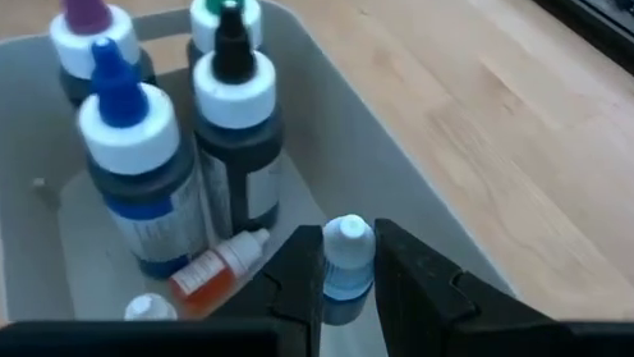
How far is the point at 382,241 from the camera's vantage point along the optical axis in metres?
0.093

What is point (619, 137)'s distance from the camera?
11.45 inches

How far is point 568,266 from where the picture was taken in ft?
0.740

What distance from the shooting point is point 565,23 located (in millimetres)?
369

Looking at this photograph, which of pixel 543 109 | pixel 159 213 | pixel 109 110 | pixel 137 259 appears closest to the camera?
pixel 109 110

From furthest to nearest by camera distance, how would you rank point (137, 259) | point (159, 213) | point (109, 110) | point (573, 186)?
1. point (573, 186)
2. point (137, 259)
3. point (159, 213)
4. point (109, 110)

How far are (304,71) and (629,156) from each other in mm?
235

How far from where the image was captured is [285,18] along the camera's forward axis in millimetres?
191

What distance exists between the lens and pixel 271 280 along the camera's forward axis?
0.235 ft

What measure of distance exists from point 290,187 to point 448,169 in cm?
9.8

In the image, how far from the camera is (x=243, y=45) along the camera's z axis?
0.416 ft

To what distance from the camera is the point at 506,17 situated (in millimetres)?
366

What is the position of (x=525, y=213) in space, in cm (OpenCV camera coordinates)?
(12.1, 2.0, 24.3)

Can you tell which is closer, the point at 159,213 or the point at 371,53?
the point at 159,213

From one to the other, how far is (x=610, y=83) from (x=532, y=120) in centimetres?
9.3

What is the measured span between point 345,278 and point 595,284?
0.186 metres

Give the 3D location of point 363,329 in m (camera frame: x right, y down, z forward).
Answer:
(0.021, 0.069, 0.192)

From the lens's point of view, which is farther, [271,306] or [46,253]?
[46,253]

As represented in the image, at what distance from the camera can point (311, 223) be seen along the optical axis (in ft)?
0.723

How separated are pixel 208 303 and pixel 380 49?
226 mm

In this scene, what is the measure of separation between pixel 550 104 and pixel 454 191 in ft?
0.399

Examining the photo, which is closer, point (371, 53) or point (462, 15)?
point (371, 53)

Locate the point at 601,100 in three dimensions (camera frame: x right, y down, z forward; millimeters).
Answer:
(213, -59, 312)
